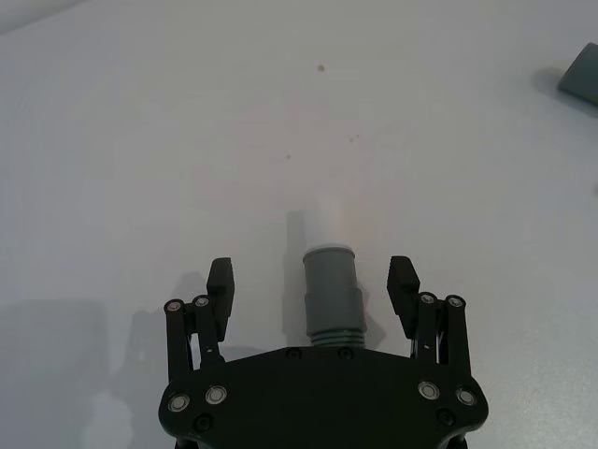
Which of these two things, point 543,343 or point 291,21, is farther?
point 291,21

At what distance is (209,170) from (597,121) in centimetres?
27.2

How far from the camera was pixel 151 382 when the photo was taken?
16.5 cm

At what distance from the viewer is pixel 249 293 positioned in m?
0.185

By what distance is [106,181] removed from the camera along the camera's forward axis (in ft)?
0.680

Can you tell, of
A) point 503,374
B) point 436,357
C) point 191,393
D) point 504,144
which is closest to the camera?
point 191,393

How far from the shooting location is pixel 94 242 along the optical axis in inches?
7.53

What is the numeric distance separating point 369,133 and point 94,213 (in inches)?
6.64

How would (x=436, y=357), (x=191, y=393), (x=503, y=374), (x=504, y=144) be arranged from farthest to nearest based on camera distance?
1. (x=504, y=144)
2. (x=503, y=374)
3. (x=436, y=357)
4. (x=191, y=393)

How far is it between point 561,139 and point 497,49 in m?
0.090

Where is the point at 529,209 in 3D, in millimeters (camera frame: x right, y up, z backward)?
(141, 10, -222)

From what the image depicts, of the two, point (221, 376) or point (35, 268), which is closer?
point (221, 376)

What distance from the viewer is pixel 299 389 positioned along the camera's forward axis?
0.104 meters

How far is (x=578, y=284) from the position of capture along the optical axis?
0.205 meters

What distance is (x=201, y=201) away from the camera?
0.205m

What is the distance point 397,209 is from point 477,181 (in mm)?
58

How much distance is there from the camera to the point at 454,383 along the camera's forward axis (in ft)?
0.355

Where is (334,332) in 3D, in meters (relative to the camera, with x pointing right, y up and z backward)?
(0.015, -0.044, -0.152)

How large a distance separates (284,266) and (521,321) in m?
0.128

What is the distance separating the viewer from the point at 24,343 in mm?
167

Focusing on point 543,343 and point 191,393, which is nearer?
point 191,393

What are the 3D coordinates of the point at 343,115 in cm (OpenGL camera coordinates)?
(3.0, 7.2, -23.9)

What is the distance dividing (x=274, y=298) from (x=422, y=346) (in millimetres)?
79
